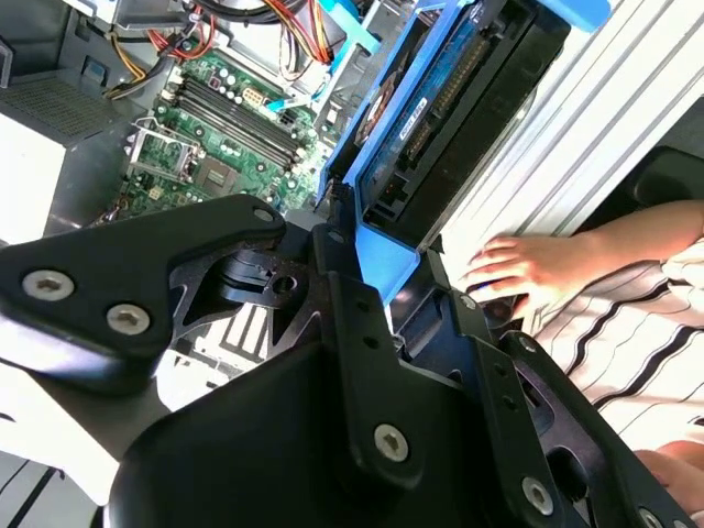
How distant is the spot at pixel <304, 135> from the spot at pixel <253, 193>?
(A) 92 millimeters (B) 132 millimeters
A

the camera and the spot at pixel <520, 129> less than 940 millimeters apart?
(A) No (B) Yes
B

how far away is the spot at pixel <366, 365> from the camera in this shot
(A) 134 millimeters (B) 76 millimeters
B

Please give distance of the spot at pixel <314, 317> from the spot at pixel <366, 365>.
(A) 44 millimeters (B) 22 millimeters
B

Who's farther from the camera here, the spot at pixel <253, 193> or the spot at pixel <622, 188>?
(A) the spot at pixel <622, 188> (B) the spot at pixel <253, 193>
A

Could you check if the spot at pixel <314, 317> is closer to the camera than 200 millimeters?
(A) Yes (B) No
A

